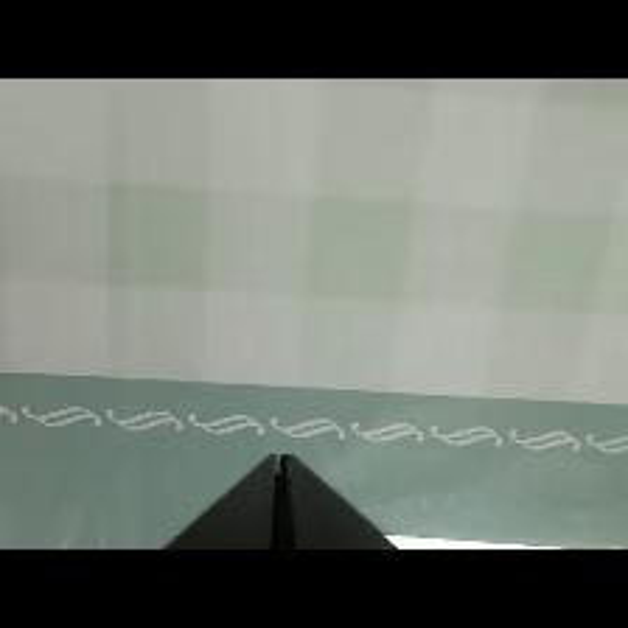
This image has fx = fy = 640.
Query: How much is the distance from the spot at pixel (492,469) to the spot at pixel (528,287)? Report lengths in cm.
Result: 8.9 cm.
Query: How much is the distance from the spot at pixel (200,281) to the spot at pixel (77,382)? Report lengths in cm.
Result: 7.1 cm.
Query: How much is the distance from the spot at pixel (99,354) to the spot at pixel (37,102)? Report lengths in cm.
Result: 10.2 cm.
